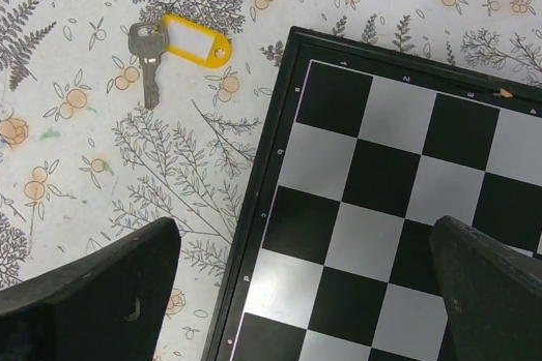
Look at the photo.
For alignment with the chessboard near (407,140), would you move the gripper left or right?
Right

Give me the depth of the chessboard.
24.3 centimetres

